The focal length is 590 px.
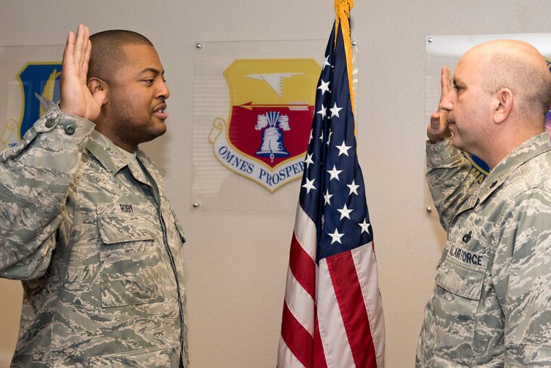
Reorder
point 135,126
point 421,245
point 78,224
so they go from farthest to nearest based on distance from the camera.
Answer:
1. point 421,245
2. point 135,126
3. point 78,224

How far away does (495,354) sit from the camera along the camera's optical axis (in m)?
1.41

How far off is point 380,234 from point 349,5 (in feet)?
3.17

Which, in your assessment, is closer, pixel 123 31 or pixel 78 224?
pixel 78 224

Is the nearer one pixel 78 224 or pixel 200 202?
pixel 78 224

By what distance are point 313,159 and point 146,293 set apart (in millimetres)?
811

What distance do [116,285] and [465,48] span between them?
5.69 feet

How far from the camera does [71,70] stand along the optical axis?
1439 millimetres

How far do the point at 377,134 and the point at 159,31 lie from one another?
3.64 feet

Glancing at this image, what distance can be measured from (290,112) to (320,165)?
1.73 ft

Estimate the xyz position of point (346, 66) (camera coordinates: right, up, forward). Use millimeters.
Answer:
(265, 438, 2195)

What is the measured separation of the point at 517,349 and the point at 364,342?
81cm

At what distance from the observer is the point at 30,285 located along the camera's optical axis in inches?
63.6

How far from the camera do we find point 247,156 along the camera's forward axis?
265 cm

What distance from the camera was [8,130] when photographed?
9.36 feet

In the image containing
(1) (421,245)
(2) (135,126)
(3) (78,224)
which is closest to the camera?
(3) (78,224)

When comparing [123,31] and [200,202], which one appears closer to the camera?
[123,31]

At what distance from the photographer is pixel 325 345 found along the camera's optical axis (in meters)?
2.03

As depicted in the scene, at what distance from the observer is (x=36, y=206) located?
1.31 m

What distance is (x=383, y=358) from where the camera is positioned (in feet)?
6.87

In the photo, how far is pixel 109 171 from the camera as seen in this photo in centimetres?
173

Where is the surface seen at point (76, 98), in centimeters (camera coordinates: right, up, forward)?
(-47, 20, 141)

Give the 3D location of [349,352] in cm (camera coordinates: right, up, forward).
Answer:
(25, -57, 202)
